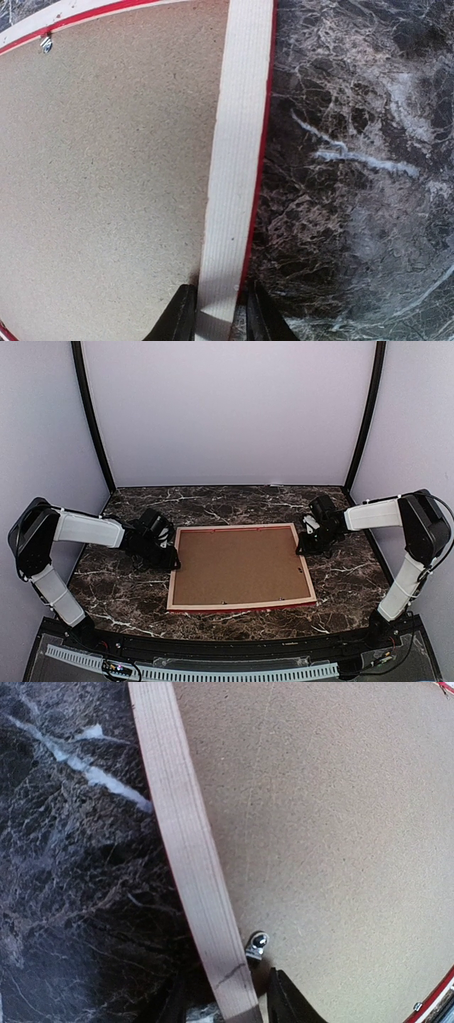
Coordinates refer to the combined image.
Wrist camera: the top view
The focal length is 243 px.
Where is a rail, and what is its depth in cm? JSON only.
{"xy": [237, 142], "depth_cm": 9.3}
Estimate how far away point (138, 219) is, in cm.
10.9
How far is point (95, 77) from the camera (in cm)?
10.7
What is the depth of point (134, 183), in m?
0.107
